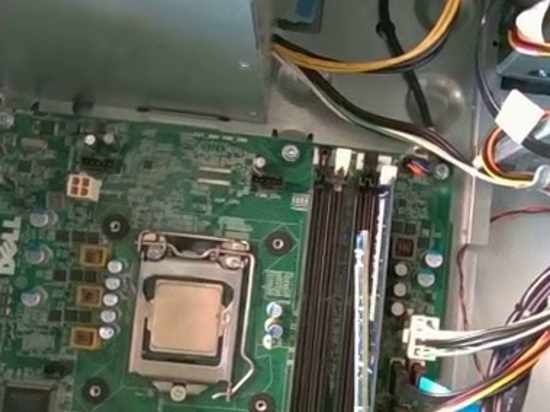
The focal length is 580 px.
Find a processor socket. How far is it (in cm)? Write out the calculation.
Pixel: (193, 279)
Edge pixels: (185, 386), (198, 237)
Apparent size = √((198 - 185)² + (386 - 237)²) = 150 px
True size ≈ 6.8 cm
Depth = focal length × true size / apparent size = 580 × 6.8 / 150 = 26.3 cm
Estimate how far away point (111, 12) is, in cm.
17.4
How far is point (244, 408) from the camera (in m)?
0.267
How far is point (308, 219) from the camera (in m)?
0.274
